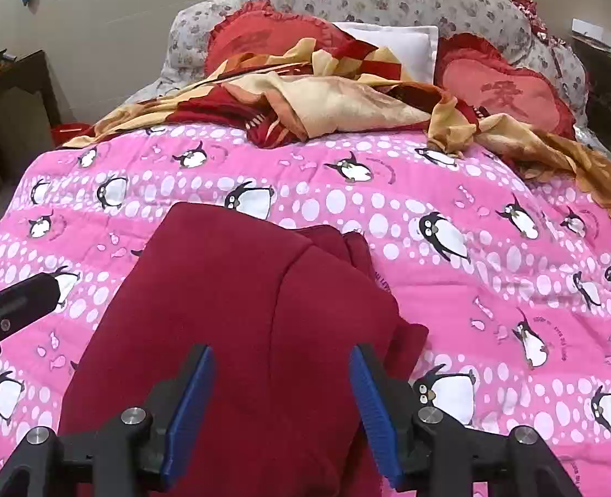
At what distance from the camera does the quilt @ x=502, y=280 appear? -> about 283 mm
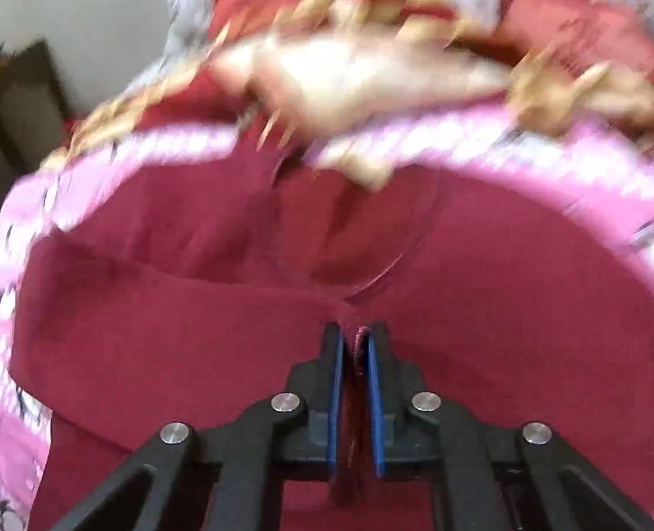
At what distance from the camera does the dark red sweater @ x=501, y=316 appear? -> about 151 mm
